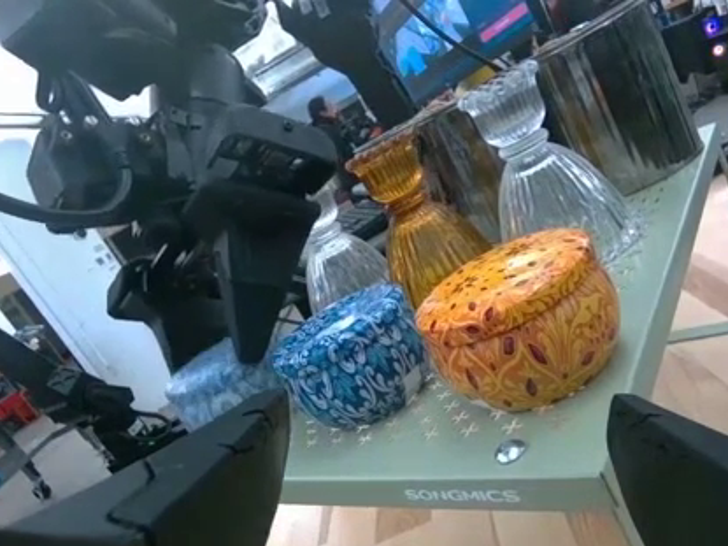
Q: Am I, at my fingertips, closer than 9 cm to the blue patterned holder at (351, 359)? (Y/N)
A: N
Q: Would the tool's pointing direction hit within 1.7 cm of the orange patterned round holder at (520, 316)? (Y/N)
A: N
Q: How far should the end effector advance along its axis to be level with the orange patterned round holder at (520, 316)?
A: 7.5 cm forward.
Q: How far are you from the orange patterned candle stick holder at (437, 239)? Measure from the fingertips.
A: It's 19.6 cm.
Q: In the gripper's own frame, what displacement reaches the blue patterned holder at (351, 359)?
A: Move 2.8 cm left, 3.8 cm down and 10.8 cm forward.
